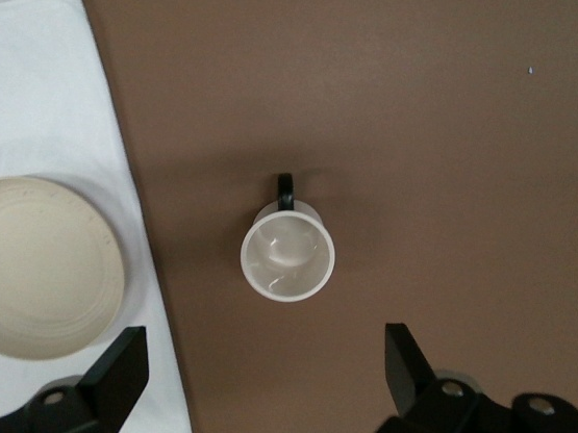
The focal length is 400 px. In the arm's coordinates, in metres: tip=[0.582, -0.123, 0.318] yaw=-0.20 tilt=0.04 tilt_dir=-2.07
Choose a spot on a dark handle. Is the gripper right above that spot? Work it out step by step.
Dark handle: pixel (284, 199)
Spot straight below the gripper: (283, 202)
Offset right in the picture: about 0.001 m
Offset up in the picture: about 0.003 m
Picture right, in the arm's axes = (cos(yaw), sin(yaw)) = (cos(-0.20), sin(-0.20)) = (0.980, -0.199)
Picture up, in the arm's axes = (-sin(yaw), cos(yaw)) = (0.199, 0.980)
Move = offset right * picture right + offset up * picture up = 0.001 * (0.980, -0.199) + 0.003 * (0.199, 0.980) = (0.002, 0.003) m
New position = tip + move = (0.582, -0.123) + (0.002, 0.003) = (0.584, -0.120) m
Distance to move = sqrt(0.002^2 + 0.003^2) = 0.004 m
Lined up (within 0.02 m)? 0.004 < 0.02, so yes
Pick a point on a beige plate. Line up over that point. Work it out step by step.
Beige plate: pixel (42, 269)
Spot straight below the gripper: (283, 202)
Offset right in the picture: about -0.296 m
Offset up in the picture: about -0.088 m
Picture right, in the arm's axes = (cos(yaw), sin(yaw)) = (cos(-0.20), sin(-0.20)) = (0.980, -0.199)
Picture up, in the arm's axes = (-sin(yaw), cos(yaw)) = (0.199, 0.980)
Move = offset right * picture right + offset up * picture up = -0.296 * (0.980, -0.199) + (-0.088) * (0.199, 0.980) = (-0.308, -0.027) m
New position = tip + move = (0.582, -0.123) + (-0.308, -0.027) = (0.274, -0.150) m
Distance to move = sqrt((-0.308)^2 + (-0.027)^2) = 0.309 m
Lined up before the move (within 0.02 m)? 0.309 >= 0.02, so no
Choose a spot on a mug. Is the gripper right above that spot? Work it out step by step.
Mug: pixel (286, 255)
Spot straight below the gripper: (283, 202)
Offset right in the picture: about 0.002 m
Offset up in the picture: about -0.078 m
Picture right, in the arm's axes = (cos(yaw), sin(yaw)) = (cos(-0.20), sin(-0.20)) = (0.980, -0.199)
Picture up, in the arm's axes = (-sin(yaw), cos(yaw)) = (0.199, 0.980)
Move = offset right * picture right + offset up * picture up = 0.002 * (0.980, -0.199) + (-0.078) * (0.199, 0.980) = (-0.014, -0.077) m
New position = tip + move = (0.582, -0.123) + (-0.014, -0.077) = (0.568, -0.200) m
Distance to move = sqrt((-0.014)^2 + (-0.077)^2) = 0.078 m
Lined up (within 0.02 m)? 0.078 >= 0.02, so no
